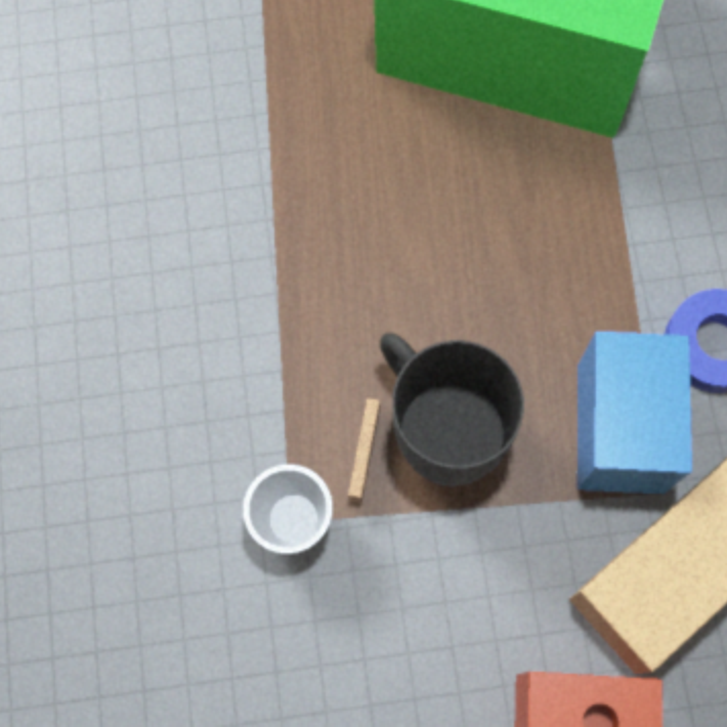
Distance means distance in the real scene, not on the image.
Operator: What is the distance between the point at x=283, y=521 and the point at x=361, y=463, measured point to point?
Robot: 62 mm.
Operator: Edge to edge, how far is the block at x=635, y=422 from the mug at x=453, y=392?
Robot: 43 mm.
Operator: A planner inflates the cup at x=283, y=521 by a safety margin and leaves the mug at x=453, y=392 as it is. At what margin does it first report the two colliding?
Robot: 51 mm.
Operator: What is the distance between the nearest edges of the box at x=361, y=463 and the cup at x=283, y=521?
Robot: 15 mm.
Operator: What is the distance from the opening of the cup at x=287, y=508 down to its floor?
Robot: 41 mm.
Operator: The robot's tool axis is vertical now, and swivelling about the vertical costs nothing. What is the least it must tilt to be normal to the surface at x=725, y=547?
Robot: 0 degrees.
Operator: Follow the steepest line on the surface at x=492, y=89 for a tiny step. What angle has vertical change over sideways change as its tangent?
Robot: 90 degrees.
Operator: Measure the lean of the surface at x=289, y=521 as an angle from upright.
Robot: 90 degrees.
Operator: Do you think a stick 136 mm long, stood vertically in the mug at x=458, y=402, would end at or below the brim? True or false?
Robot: False.
